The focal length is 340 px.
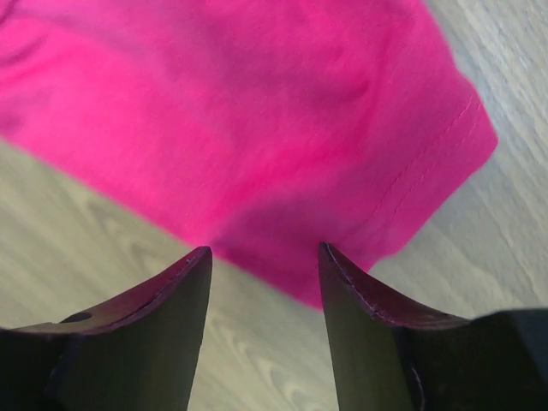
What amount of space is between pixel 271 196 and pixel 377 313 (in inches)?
3.28

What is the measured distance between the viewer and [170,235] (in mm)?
170

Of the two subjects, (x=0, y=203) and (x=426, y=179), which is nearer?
(x=426, y=179)

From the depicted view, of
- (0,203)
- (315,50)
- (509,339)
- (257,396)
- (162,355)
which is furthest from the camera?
(257,396)

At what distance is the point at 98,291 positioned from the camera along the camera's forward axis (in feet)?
0.66

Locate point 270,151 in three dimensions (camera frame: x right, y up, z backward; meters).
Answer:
(-0.002, 0.023, -0.139)

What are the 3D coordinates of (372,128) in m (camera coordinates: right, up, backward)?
(0.037, 0.030, -0.127)

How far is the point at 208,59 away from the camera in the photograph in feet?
0.42

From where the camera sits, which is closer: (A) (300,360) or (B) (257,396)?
(A) (300,360)

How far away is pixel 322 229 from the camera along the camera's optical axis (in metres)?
0.15

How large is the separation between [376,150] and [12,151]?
172 mm

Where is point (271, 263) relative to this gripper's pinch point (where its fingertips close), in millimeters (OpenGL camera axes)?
(3, -8, -16)

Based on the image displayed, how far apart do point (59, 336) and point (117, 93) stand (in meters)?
0.12

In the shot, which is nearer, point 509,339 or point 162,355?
point 509,339

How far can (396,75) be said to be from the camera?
117 millimetres

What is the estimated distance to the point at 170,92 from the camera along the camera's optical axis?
0.14 m

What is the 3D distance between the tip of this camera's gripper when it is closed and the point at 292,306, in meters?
0.04

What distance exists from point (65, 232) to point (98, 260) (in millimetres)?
23

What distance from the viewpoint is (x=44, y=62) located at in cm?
14.0

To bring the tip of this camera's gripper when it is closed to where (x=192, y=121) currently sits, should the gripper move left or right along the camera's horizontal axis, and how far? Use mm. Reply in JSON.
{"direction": "left", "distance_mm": 29}

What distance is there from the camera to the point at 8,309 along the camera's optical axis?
22.7cm

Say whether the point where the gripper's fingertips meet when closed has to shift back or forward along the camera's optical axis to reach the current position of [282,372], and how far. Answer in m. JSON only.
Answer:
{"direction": "forward", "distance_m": 0.052}

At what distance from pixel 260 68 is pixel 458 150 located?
7.9cm

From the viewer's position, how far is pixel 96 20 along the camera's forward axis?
0.421 feet

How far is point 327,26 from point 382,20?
0.70 inches

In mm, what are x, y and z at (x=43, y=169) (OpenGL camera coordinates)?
(-115, 19, -166)

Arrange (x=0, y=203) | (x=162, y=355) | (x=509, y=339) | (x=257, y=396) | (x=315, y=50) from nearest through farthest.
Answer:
(x=509, y=339) < (x=162, y=355) < (x=315, y=50) < (x=0, y=203) < (x=257, y=396)
